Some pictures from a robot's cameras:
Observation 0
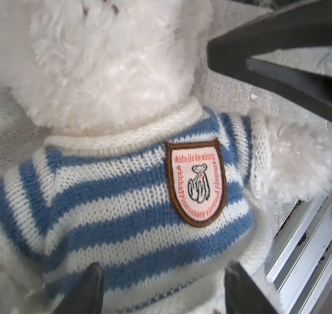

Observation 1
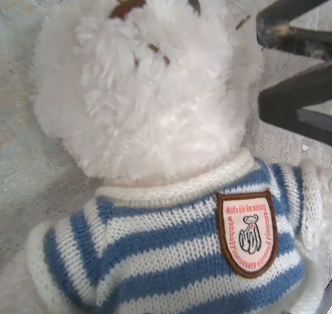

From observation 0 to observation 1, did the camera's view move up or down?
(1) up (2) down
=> 1
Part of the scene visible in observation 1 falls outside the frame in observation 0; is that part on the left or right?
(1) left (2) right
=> 1
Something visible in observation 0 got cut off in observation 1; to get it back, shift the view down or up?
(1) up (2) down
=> 2
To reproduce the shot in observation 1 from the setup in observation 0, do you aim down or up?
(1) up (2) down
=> 1
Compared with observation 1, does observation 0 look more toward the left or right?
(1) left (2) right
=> 2
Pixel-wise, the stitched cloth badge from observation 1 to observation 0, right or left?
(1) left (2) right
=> 1
